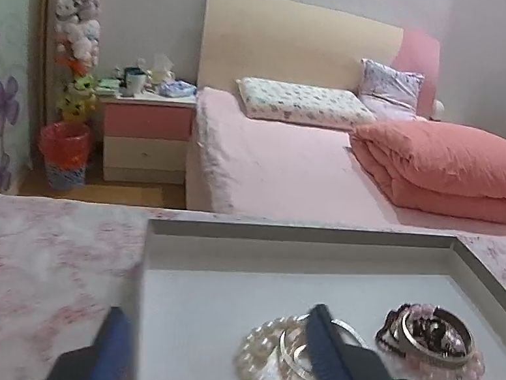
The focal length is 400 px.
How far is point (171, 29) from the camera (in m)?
2.000
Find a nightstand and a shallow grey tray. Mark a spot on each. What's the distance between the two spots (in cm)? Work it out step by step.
Nightstand: pixel (146, 128), depth: about 191.7 cm
Shallow grey tray: pixel (211, 279), depth: about 32.6 cm
Offset in the image plane: about 60.0 cm
Depth offset = 191.7 - 32.6 = 159.1 cm
Total distance = sqrt(offset in the image plane^2 + depth offset^2) = sqrt(60.0^2 + 159.1^2) = 170.0 cm
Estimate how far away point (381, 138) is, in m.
1.363
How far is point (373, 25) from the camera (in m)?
2.009
